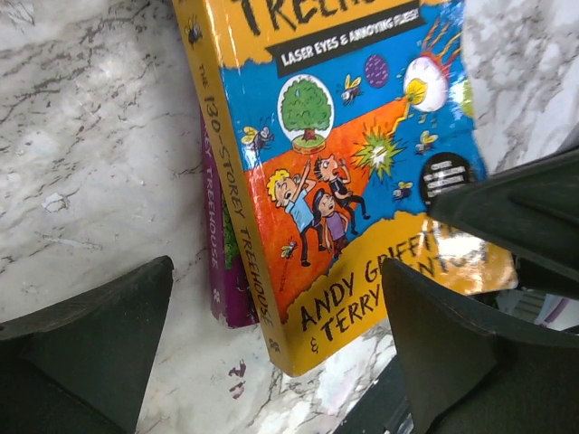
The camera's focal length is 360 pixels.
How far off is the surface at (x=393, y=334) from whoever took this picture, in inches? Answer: about 5 in
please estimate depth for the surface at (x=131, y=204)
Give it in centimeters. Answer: about 15 cm
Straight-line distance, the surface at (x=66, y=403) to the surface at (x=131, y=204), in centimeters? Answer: about 9 cm
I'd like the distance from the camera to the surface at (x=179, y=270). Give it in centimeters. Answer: about 17 cm
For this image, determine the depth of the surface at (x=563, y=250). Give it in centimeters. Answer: about 16 cm
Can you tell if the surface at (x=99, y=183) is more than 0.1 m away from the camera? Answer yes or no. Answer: yes
